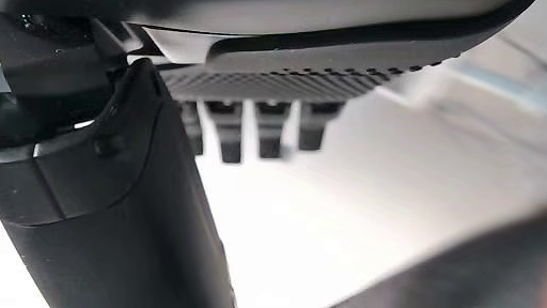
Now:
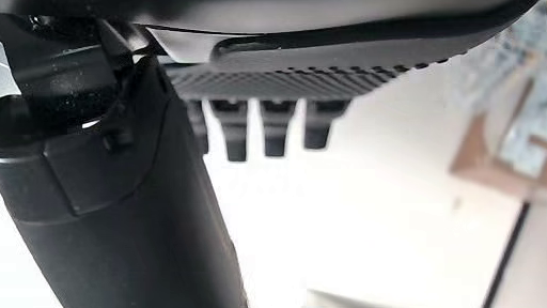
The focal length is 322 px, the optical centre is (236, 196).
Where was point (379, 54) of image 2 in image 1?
on the gripper
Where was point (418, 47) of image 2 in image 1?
on the gripper
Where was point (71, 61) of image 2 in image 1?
on the gripper
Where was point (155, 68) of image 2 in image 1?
on the gripper
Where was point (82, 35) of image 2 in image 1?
on the gripper
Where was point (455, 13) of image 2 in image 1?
on the gripper
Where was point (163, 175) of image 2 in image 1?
on the gripper
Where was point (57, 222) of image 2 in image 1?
on the gripper
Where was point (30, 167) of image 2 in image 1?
on the gripper
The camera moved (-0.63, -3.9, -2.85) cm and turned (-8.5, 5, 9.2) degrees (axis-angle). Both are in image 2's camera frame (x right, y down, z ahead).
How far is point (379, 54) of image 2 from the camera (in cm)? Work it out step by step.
Same point in image 1: it moves with the camera, so can't triangulate
Depth ≈ 6.6 cm
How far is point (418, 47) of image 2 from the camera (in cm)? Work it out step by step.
Same point in image 1: it moves with the camera, so can't triangulate
Depth ≈ 6.2 cm
